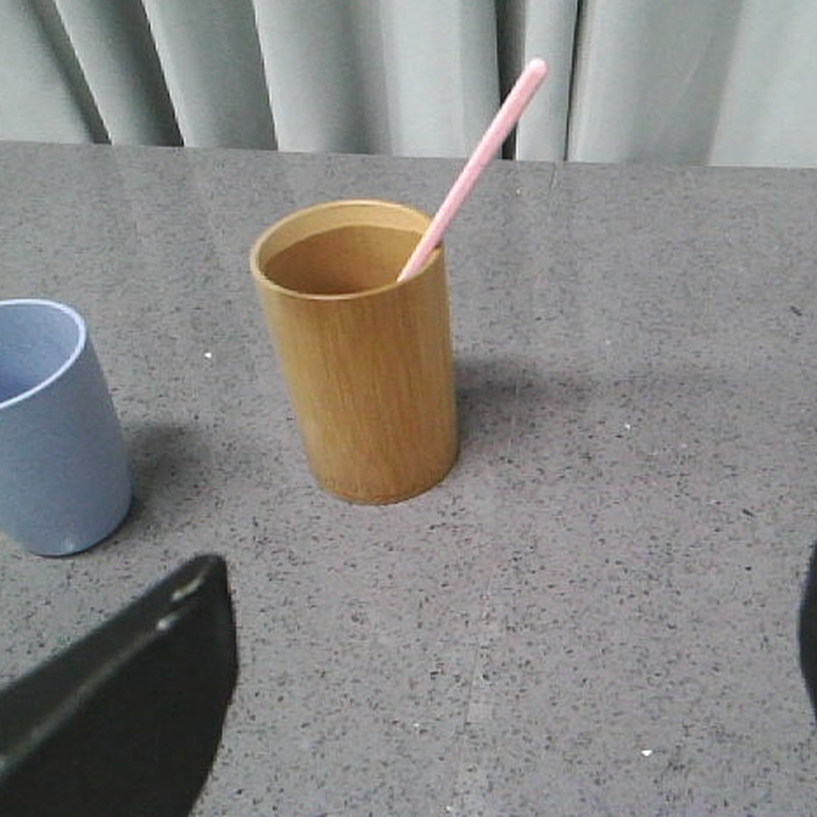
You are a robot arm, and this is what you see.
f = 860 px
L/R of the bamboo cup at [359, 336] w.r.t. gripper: Left.
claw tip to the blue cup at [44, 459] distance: 31.5 centimeters.
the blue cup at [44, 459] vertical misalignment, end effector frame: Down by 8.8 centimeters.
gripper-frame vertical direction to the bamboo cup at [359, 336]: Down.
